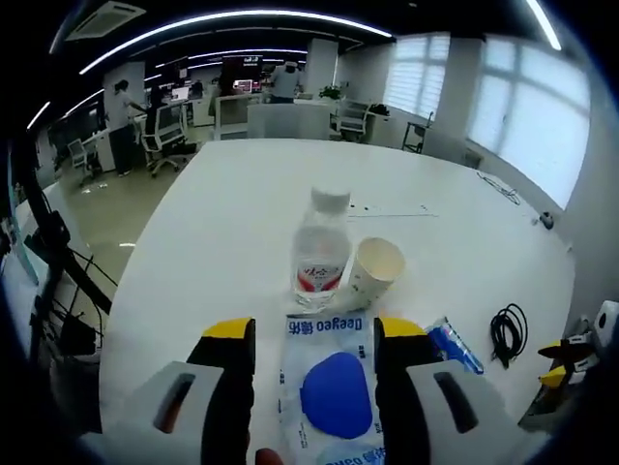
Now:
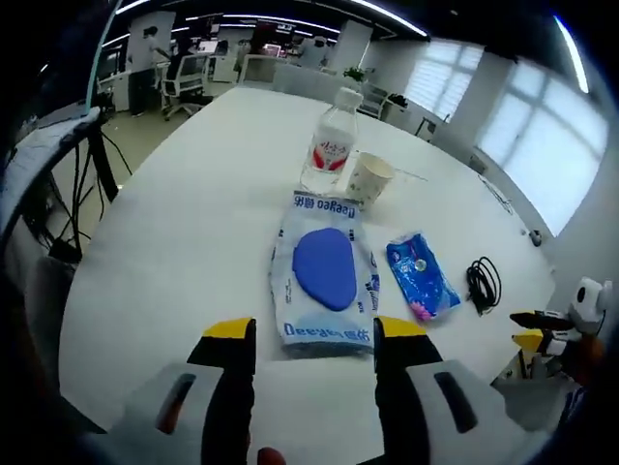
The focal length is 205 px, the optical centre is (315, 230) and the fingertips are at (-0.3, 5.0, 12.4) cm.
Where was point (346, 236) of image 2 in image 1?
[356, 356]
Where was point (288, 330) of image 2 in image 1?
out of view
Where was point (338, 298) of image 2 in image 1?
[353, 427]
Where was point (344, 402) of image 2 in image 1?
out of view
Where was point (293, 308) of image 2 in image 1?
[310, 450]
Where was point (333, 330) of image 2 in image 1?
[352, 458]
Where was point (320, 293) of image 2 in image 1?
[335, 427]
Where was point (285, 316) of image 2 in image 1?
[303, 460]
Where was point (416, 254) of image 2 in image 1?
[437, 346]
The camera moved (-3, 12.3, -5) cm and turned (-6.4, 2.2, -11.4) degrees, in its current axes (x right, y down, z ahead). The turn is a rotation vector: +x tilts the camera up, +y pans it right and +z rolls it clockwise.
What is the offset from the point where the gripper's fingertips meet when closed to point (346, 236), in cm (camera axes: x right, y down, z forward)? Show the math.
In image 1: (356, 356)
Lens distortion: too large to triangulate
Estimated depth ≈ 27.4 cm
Right of the camera = (x − centre x) × depth ÷ focal length = (346 − 315) × 27.4 ÷ 205 = 4.1 cm
Down from the camera = (y − centre y) × depth ÷ focal length = (236 − 230) × 27.4 ÷ 205 = 0.8 cm
From the fingertips = (right, down, depth) − fingertips = (4.1, 0.8, 27.4) − (-0.3, 5.0, 12.4) = (4.4, -4.2, 15.0) cm
Would closing now pinch that exact spot? no
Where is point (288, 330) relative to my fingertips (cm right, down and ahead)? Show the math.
In image 1: out of view, so can't triangulate
Estimated depth ≈ 15.8 cm
Right of the camera ≈ -2.3 cm
Down from the camera ≈ 8.5 cm
From the fingertips = (right, down, depth) − fingertips = (-2.3, 8.5, 15.8) − (-0.3, 5.0, 12.4) = (-2.0, 3.5, 3.4) cm
Would closing now pinch that exact spot? no
